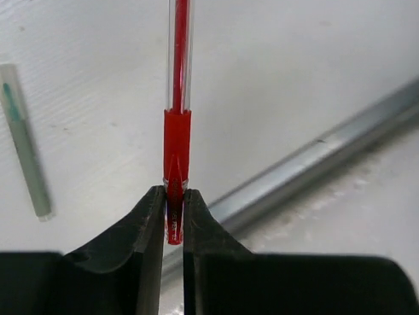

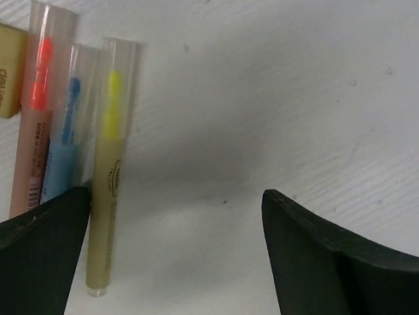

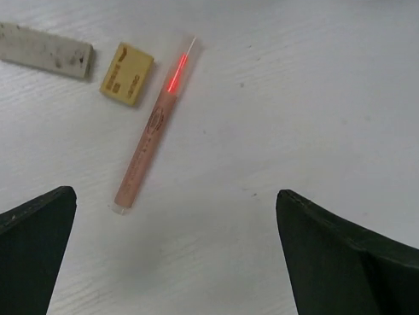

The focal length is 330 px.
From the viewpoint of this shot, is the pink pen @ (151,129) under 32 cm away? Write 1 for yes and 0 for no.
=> 1
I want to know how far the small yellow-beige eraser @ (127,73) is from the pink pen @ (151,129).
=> About 3.6 cm.
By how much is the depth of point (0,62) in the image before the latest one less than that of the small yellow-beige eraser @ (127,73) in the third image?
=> 8.1 cm.
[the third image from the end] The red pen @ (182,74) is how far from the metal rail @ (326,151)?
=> About 23.8 cm.
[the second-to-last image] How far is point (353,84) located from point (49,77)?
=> About 12.9 cm.
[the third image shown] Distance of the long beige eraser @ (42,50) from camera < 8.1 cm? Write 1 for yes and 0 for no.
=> 0
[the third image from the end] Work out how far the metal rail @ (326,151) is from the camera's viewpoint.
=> About 32.5 cm.
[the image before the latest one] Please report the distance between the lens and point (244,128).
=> About 15.0 cm.
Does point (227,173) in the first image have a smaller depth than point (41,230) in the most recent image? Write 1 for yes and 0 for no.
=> 0
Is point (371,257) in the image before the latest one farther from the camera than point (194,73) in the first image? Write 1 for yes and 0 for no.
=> 0
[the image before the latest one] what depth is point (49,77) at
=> About 12.2 cm.
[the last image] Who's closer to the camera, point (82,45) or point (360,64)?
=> Point (82,45).
